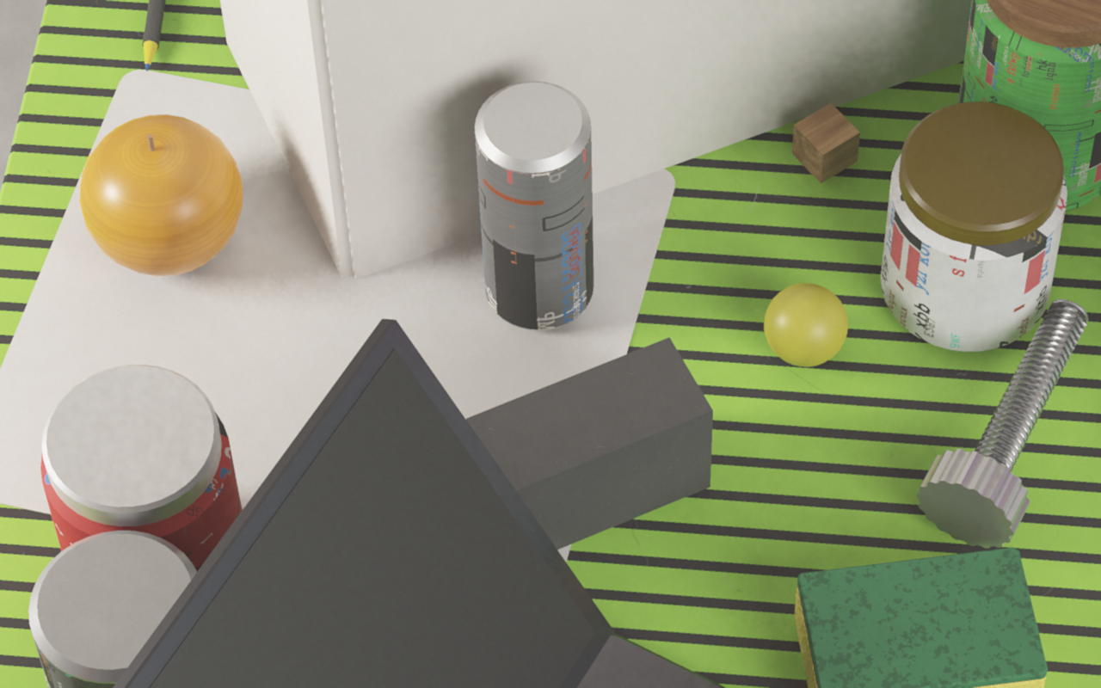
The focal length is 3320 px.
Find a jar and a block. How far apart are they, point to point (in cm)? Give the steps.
Jar: at (973, 226), depth: about 151.3 cm
Block: at (604, 443), depth: about 149.1 cm
Offset in the image plane: about 19.5 cm
Depth offset = 151.3 - 149.1 = 2.2 cm
Distance = sqrt(offset in the image plane^2 + depth offset^2) = sqrt(19.5^2 + 2.2^2) = 19.6 cm
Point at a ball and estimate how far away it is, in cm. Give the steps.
Position in the image: (806, 324)
Edges: (765, 324), (847, 324)
Apparent size = 847 - 765 = 82 px
True size: about 3.9 cm
Distance from the camera = focal length * true size / apparent size = 3320 * 3.9 / 82 = 157.9 cm
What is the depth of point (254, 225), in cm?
164.6
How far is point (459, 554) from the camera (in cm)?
142.2
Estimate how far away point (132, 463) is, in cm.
143.1
